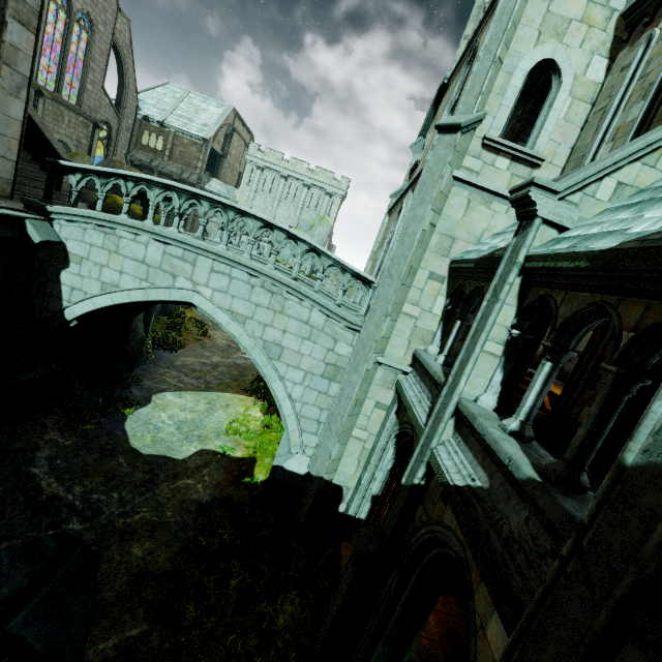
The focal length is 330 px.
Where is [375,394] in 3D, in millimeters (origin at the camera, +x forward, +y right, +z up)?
(8867, 1205, -1704)

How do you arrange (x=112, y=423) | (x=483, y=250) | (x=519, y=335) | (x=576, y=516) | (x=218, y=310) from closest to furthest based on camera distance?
(x=576, y=516) < (x=519, y=335) < (x=483, y=250) < (x=218, y=310) < (x=112, y=423)

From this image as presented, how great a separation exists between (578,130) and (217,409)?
47.4 ft

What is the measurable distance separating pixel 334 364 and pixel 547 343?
5.65m

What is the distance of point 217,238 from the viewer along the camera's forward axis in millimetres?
11672

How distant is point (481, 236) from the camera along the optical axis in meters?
8.01

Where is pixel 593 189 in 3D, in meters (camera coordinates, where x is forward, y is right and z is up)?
(4.59, 3.64, 1.96)

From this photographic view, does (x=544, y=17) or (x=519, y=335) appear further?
(x=544, y=17)

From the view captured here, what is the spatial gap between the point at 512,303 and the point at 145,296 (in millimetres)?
8614

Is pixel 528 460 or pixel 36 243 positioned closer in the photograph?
pixel 528 460

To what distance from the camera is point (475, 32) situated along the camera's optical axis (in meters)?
9.68

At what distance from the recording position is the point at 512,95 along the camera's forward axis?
291 inches

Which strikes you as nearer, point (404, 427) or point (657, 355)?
point (657, 355)

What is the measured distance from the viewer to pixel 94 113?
1177 inches

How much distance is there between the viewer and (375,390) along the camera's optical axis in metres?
8.84

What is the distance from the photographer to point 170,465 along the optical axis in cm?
1047

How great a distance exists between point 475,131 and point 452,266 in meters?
3.06

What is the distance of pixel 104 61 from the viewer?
1144 inches

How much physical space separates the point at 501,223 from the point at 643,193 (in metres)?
3.73

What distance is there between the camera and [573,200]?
4625mm

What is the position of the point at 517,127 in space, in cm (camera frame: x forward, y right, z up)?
(1059, 597, 650)

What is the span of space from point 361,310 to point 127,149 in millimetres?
39058

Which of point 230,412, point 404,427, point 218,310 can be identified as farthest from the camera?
point 230,412
